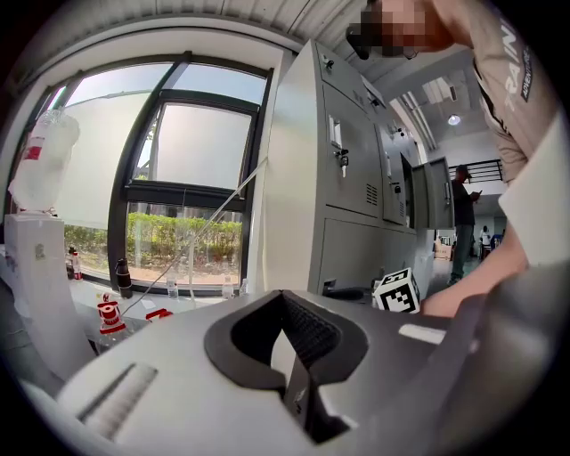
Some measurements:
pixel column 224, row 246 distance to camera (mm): 899
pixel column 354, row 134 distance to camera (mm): 354
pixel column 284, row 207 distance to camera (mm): 425
